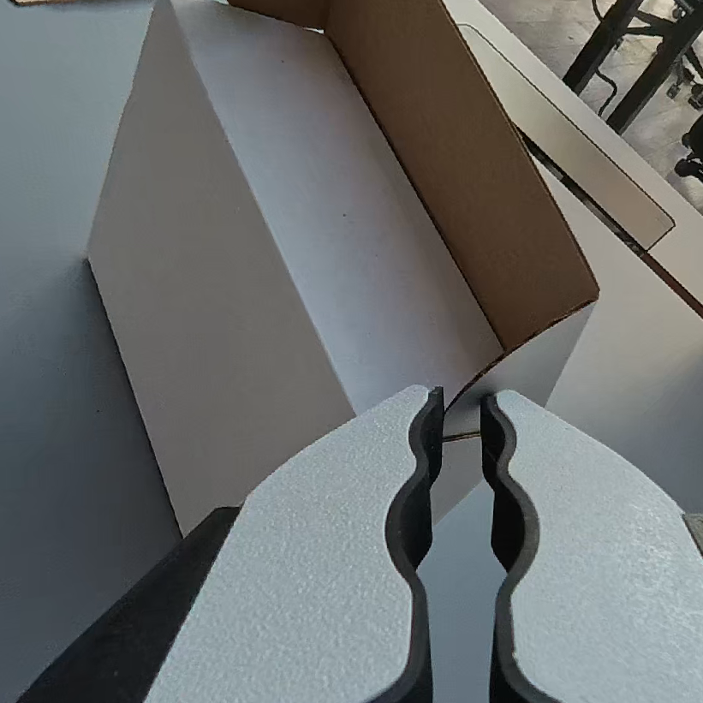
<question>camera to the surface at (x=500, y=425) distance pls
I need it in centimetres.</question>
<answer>11.2</answer>
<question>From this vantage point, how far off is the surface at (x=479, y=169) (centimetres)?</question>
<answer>16.9</answer>
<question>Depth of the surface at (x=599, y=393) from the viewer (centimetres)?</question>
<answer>37.1</answer>
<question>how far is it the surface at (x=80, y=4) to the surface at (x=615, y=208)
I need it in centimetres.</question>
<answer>37.8</answer>
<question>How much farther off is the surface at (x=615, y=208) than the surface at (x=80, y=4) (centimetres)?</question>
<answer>15.2</answer>
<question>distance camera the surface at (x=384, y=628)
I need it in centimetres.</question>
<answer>7.4</answer>
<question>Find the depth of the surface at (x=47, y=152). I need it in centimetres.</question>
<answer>31.2</answer>
